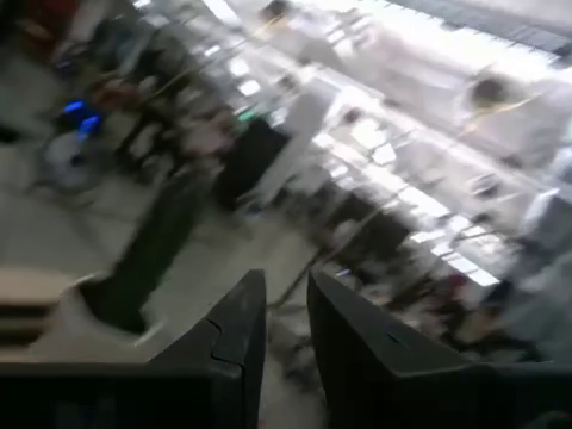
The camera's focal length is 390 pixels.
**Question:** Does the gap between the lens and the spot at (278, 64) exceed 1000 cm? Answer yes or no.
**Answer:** No

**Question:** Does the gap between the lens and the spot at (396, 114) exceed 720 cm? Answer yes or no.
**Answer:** No

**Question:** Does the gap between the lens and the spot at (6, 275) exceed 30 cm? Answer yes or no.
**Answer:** Yes

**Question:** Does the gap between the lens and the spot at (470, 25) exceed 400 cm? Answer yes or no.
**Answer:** No

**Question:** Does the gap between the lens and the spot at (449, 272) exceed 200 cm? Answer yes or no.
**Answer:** Yes

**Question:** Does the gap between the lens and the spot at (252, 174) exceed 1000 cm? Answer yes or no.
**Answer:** No

